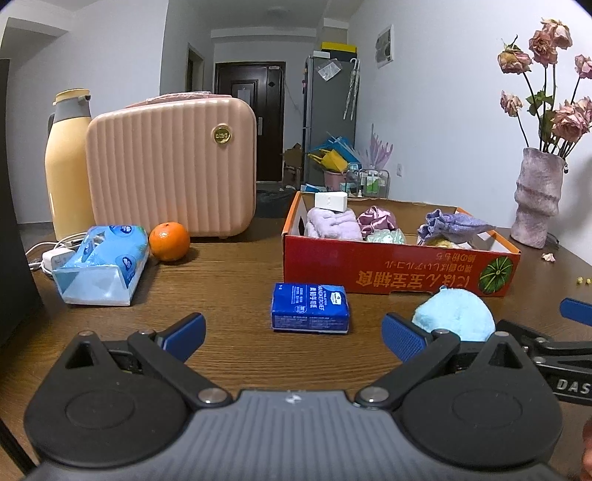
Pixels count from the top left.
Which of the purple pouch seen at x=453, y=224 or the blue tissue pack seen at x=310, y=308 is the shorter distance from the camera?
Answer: blue tissue pack
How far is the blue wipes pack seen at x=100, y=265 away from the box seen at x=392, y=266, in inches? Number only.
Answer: 12.8
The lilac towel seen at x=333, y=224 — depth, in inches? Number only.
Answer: 12.8
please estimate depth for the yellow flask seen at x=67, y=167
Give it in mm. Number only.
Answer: 363
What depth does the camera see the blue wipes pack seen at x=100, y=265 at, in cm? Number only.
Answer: 24.6
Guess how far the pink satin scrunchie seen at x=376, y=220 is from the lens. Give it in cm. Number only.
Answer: 41.5
